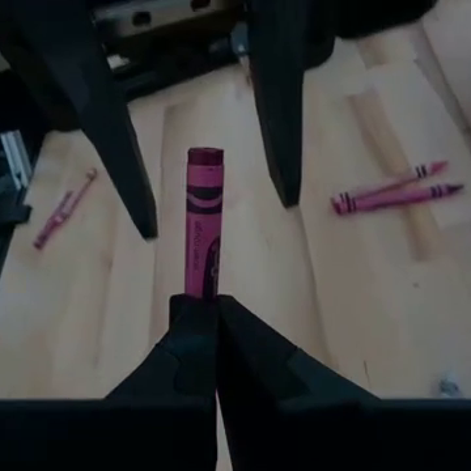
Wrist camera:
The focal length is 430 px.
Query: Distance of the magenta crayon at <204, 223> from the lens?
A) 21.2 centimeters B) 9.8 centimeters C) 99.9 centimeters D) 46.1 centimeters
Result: B) 9.8 centimeters
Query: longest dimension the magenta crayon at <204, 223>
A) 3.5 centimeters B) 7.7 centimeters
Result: A) 3.5 centimeters
